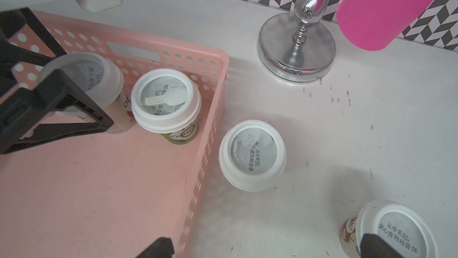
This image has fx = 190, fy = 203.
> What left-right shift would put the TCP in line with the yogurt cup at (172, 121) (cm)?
9.0 left
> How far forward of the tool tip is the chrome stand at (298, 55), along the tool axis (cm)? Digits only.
30.6
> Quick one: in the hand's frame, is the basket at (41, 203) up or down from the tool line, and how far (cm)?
8.0 down
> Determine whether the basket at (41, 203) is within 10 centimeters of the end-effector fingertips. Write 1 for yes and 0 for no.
0
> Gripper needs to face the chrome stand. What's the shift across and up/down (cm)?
7.7 right, then 4.5 up
